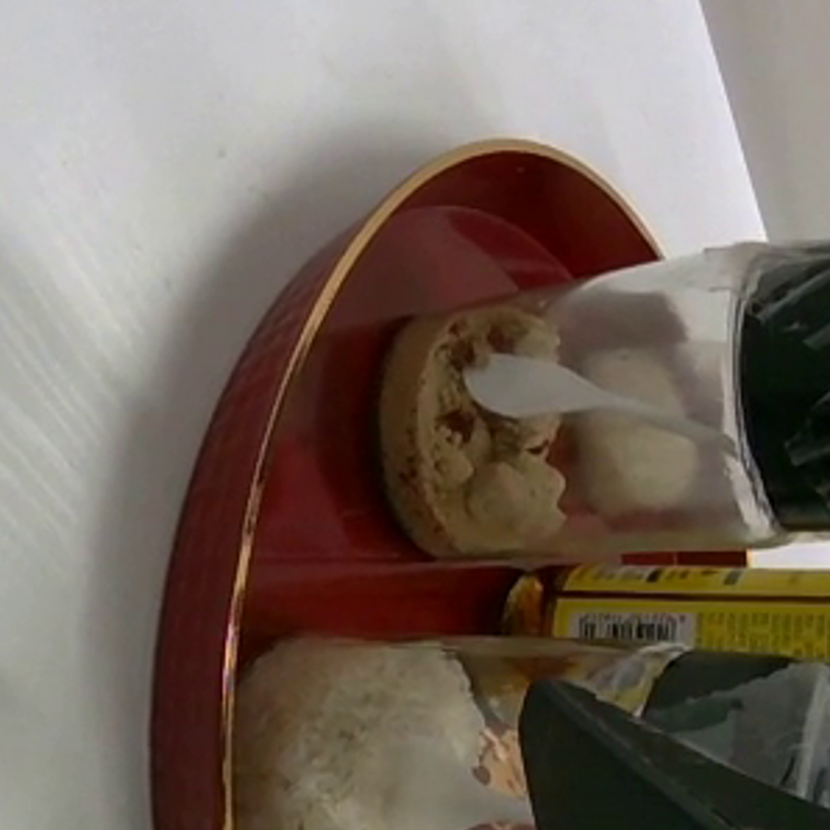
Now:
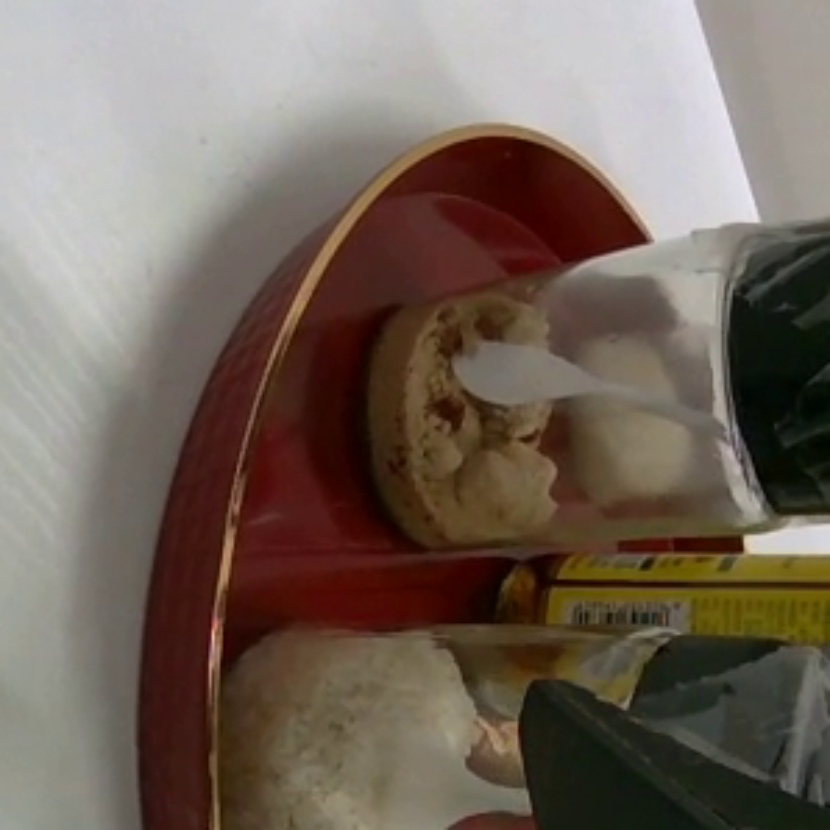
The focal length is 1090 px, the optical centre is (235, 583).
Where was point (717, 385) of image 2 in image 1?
[727, 402]
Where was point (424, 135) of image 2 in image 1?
[440, 149]
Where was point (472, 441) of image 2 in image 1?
[482, 453]
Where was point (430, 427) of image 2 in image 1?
[441, 438]
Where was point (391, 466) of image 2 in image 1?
[402, 477]
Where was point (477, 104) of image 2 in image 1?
[492, 118]
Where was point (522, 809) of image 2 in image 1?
[525, 818]
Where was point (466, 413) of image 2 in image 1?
[476, 425]
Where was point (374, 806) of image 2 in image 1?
[383, 814]
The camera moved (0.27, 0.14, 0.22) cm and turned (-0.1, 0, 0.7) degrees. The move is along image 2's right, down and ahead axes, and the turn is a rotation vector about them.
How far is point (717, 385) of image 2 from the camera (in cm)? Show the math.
In image 1: (727, 402)
Lens distortion: small
Without the rotation = (727, 402) rotated by (0.1, 0, -0.7) degrees = (725, 394)
Parallax in y = 394 - 385 = 9 px, too small to triangulate
Estimated depth ≈ 21.0 cm
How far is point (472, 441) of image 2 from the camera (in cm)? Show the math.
In image 1: (482, 453)
Lens distortion: small
Without the rotation = (482, 453) rotated by (0.1, 0, -0.7) degrees = (480, 448)
Parallax in x = 480 - 472 = 8 px, too small to triangulate
Estimated depth ≈ 25.9 cm
